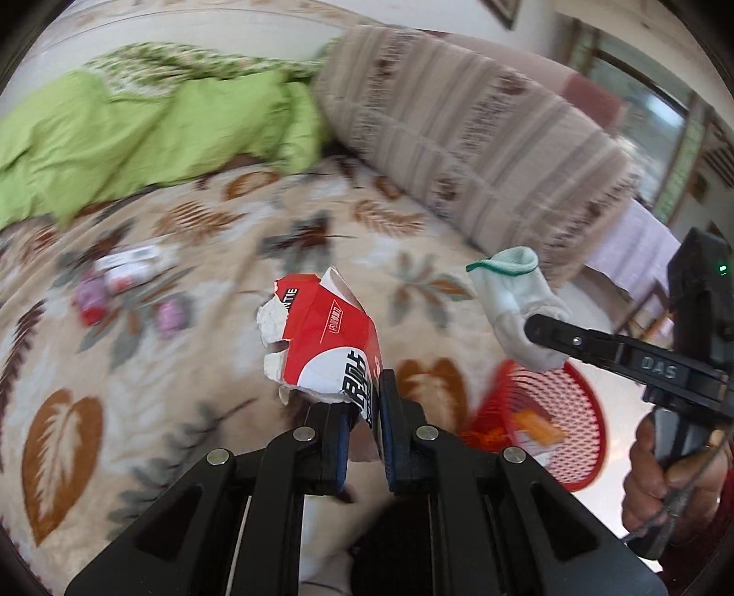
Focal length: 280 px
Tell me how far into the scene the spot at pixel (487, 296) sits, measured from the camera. Close to 0.195 m.
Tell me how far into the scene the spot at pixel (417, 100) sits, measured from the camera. Close to 0.456 m.
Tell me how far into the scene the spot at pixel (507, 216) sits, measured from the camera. Close to 0.419 m.
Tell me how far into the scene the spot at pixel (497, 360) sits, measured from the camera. Close to 0.329 m.
